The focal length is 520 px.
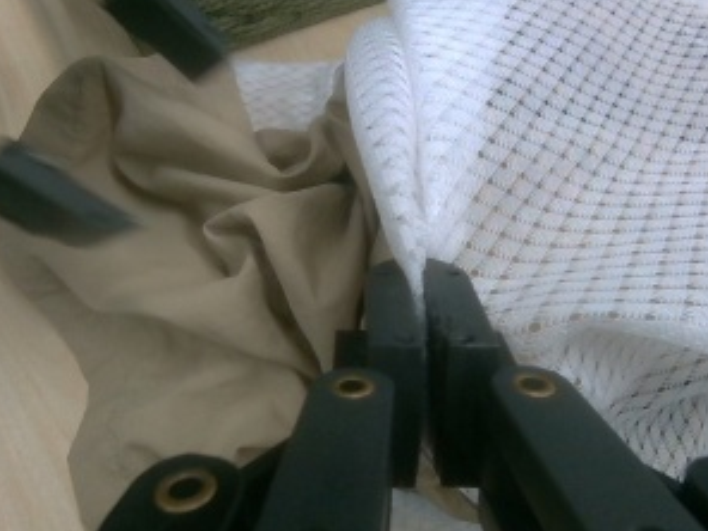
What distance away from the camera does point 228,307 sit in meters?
0.18

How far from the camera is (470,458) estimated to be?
7.9 centimetres

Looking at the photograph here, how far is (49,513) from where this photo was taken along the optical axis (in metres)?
0.18

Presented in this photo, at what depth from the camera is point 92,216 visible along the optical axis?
134 millimetres

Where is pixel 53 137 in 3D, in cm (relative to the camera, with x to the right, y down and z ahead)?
(-12.1, -5.2, 21.1)

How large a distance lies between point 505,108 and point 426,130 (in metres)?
0.04

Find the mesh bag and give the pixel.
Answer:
(623, 159)

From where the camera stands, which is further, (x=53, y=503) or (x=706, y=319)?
(x=53, y=503)

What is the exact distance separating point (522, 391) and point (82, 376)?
19.1cm

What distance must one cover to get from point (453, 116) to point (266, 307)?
0.306 ft

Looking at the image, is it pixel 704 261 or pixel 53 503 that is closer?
pixel 704 261

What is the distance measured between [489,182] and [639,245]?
0.05m

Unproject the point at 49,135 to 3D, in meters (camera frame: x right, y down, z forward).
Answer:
(-0.123, -0.053, 0.211)

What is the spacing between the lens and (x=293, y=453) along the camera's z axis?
0.06m

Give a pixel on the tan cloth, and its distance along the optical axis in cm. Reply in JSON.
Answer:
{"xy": [204, 266], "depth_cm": 20.3}

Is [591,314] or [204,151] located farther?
[204,151]

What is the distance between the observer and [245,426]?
7.37 inches

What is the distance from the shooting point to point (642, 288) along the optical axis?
0.450 ft

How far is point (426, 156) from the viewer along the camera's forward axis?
137mm
